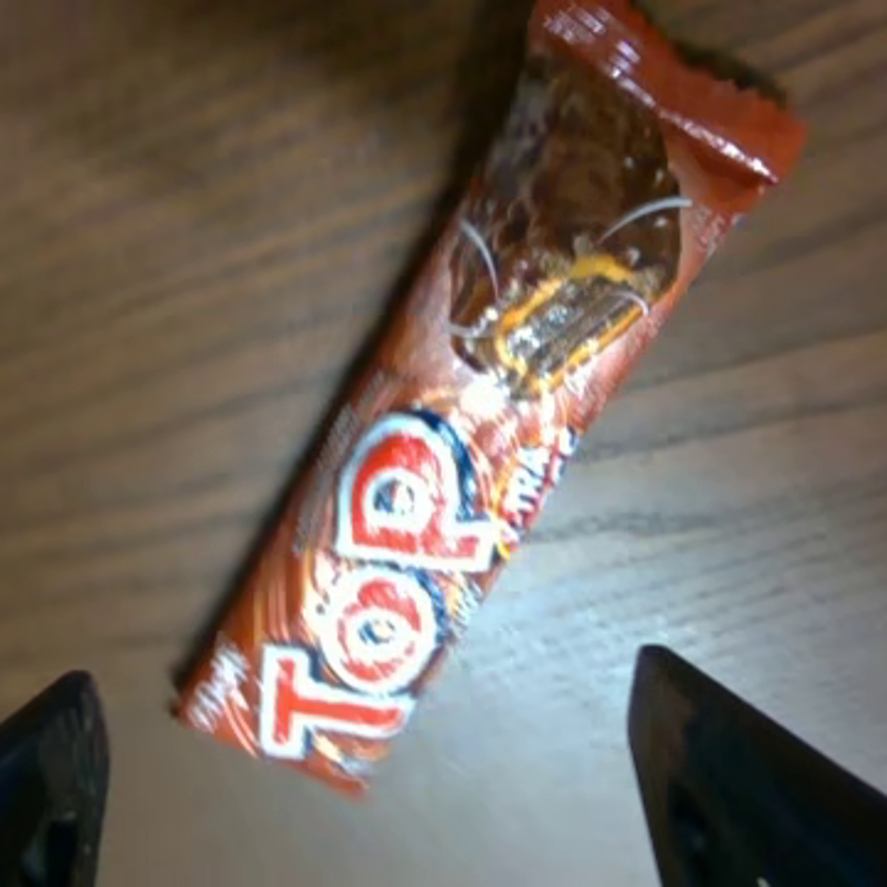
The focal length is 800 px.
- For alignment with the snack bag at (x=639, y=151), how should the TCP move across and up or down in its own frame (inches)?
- You'd move 1.9 inches right and 2.4 inches up.
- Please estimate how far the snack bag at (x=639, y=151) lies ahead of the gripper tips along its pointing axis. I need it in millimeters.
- Roughly 67 millimeters.
